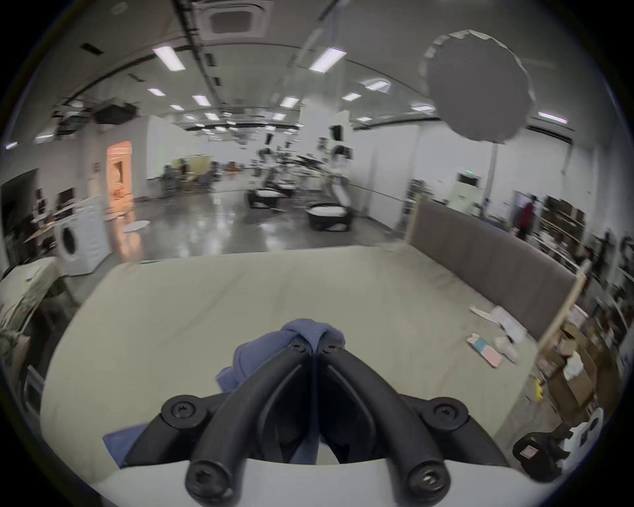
| z offset point 410,223 from point 432,257 | 177 millimetres |
| point 157,271 z-depth | 703 millimetres |
| measured depth of point 327,172 | 2322 millimetres |
